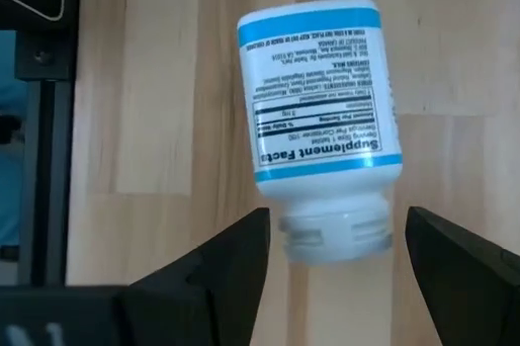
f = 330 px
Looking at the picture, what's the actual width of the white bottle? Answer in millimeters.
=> 45mm
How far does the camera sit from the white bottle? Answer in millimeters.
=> 97mm
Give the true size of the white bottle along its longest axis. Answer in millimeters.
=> 79mm
